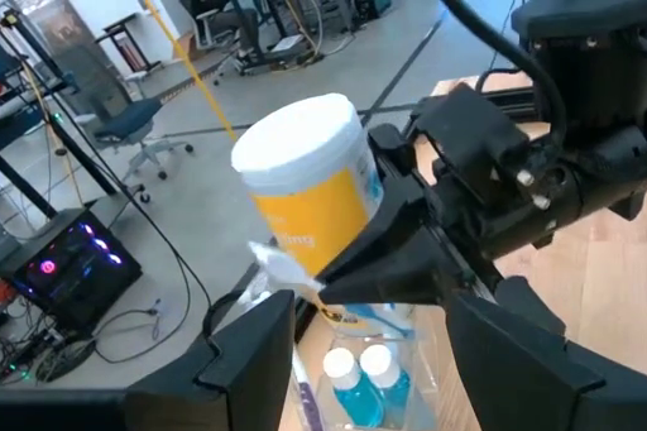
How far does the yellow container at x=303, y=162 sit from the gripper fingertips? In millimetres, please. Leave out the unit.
192
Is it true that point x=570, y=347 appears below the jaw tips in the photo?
yes
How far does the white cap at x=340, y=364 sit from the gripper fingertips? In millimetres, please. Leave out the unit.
187
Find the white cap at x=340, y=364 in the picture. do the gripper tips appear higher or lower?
higher
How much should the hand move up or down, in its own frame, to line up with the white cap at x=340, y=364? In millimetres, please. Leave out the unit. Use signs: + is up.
-127
